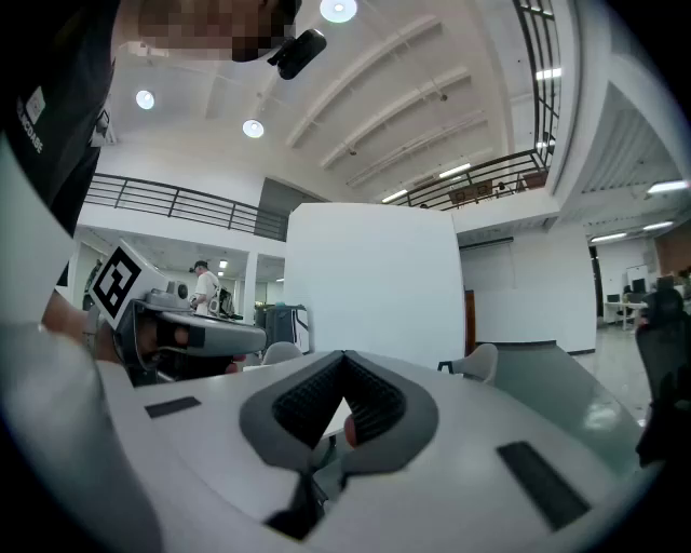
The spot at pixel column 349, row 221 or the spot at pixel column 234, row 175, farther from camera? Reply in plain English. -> Of the spot at pixel column 349, row 221 and the spot at pixel column 234, row 175, the more distant from the viewpoint is the spot at pixel column 234, row 175.
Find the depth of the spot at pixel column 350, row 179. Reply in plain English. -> From where the picture was taken, the spot at pixel column 350, row 179 is about 576 centimeters away.
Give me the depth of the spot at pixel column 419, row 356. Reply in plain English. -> The spot at pixel column 419, row 356 appears at a camera distance of 144 centimeters.
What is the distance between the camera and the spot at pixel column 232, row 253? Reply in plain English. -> The depth of the spot at pixel column 232, row 253 is 355 centimeters.
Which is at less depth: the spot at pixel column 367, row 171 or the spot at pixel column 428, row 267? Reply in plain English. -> From the camera's viewpoint, the closer of the spot at pixel column 367, row 171 and the spot at pixel column 428, row 267 is the spot at pixel column 428, row 267.
